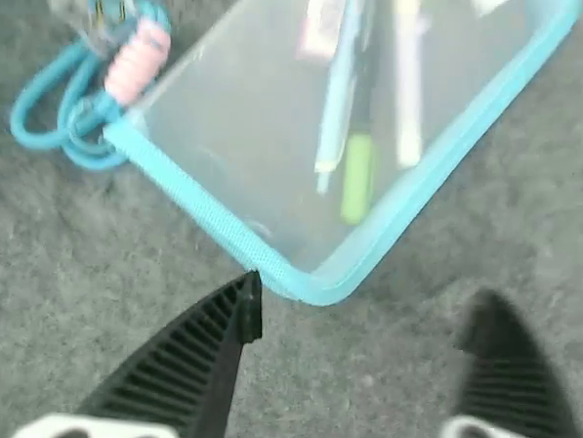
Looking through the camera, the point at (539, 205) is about 23.6 cm away.
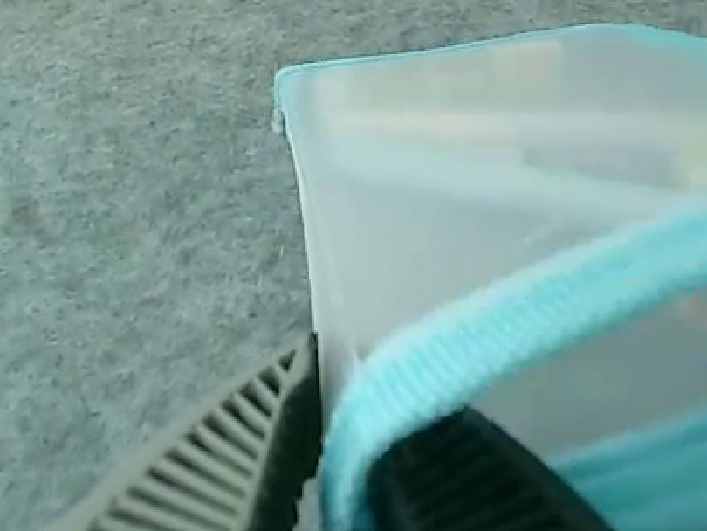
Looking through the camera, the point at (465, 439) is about 10.2 cm away.
